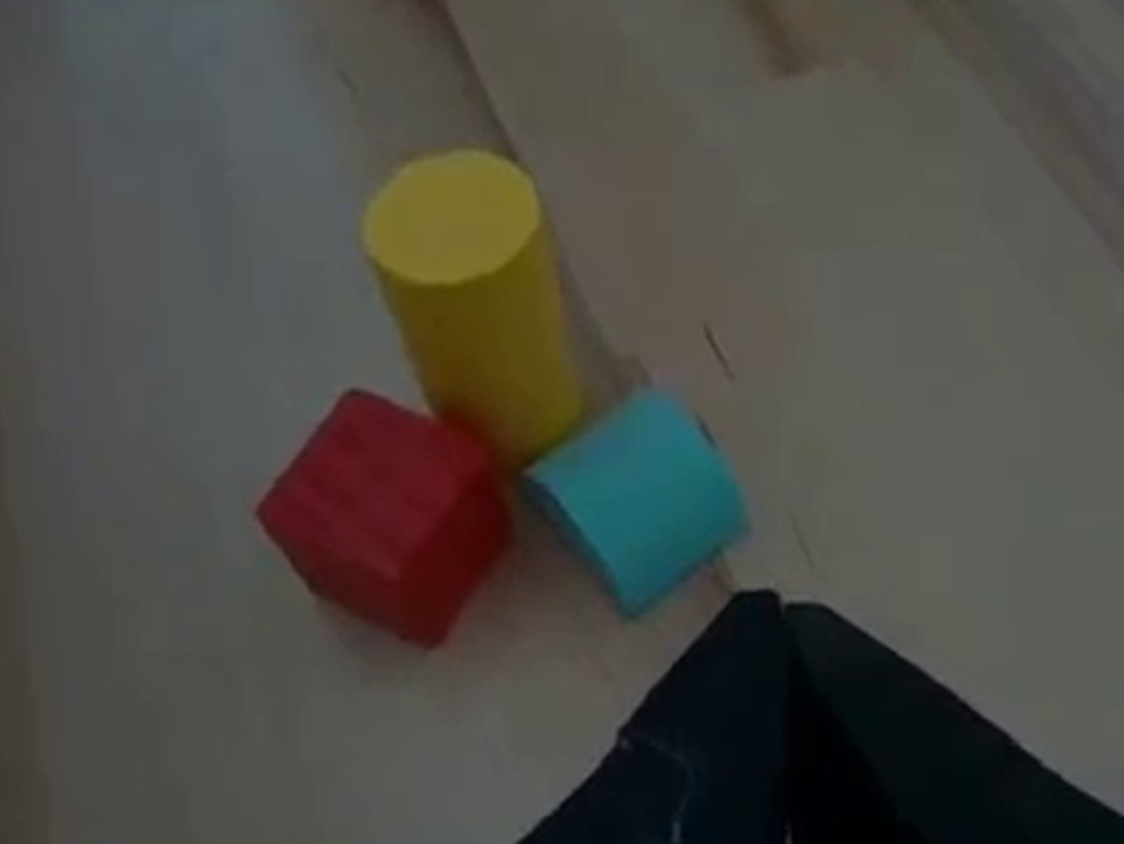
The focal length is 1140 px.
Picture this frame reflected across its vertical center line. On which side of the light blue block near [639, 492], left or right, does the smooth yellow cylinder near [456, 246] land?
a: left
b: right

b

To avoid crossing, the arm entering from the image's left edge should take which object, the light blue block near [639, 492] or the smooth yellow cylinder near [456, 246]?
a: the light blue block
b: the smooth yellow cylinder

b

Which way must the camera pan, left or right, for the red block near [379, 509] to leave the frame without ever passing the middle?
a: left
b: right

b

